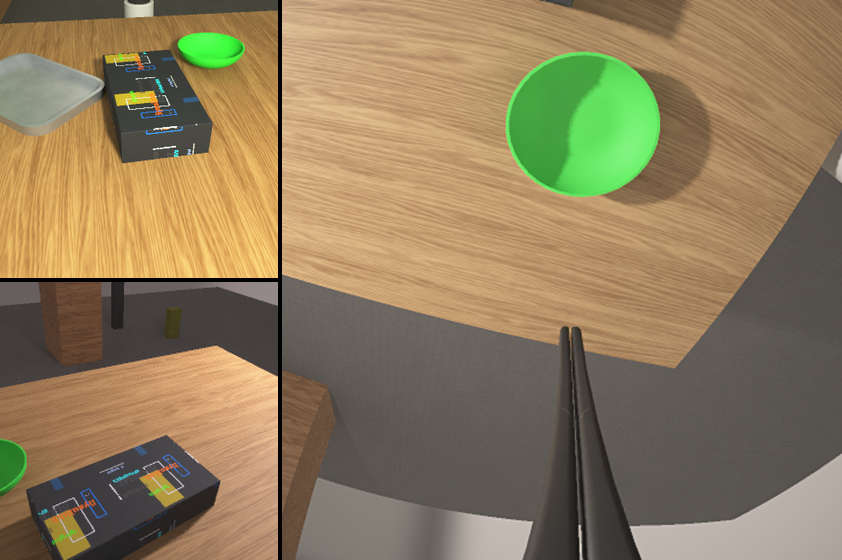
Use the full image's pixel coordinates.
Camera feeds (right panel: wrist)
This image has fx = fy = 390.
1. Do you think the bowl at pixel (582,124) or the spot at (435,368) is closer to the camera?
The bowl at pixel (582,124)
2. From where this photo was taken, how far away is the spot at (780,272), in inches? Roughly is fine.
Around 64 inches
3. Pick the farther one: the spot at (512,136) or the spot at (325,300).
The spot at (325,300)
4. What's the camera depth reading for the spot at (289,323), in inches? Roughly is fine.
Around 68 inches
